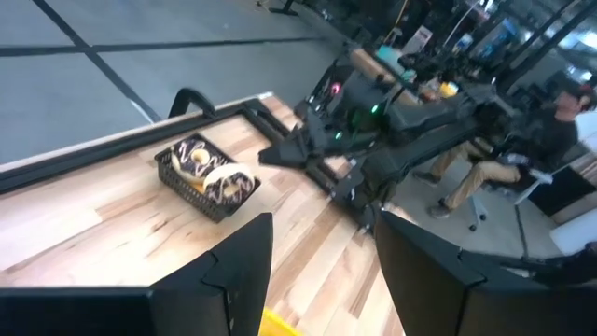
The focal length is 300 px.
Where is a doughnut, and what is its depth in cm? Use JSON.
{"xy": [229, 183], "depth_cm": 50.0}
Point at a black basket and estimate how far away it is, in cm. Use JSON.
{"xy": [216, 211], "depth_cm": 50.4}
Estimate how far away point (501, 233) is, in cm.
312.4
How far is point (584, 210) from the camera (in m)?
3.816
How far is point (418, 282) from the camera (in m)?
0.076
